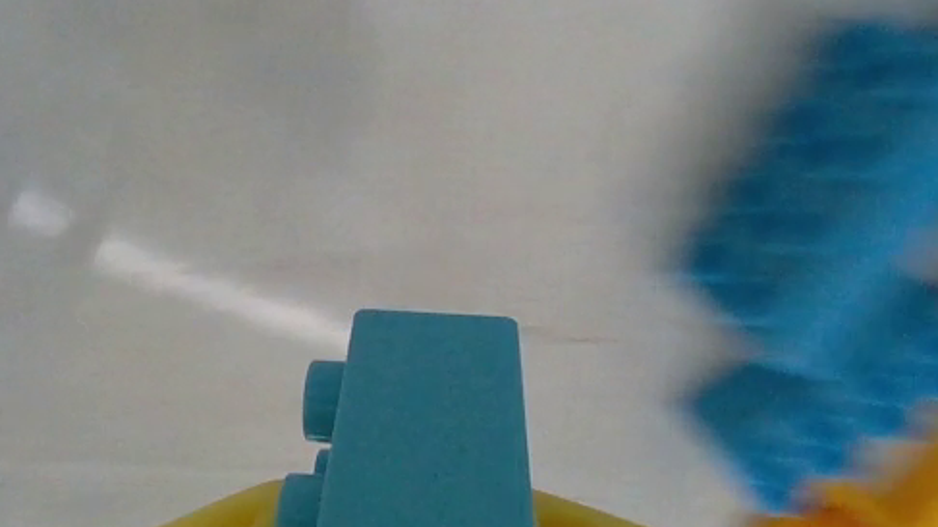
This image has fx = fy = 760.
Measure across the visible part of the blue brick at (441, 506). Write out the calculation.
True size ≈ 2.6 cm
Opposite edges: (280, 506), (531, 506)
Apparent size = 531 - 280 = 251 px
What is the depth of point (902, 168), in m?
0.128
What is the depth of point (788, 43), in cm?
14.7
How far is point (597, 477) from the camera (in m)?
0.198
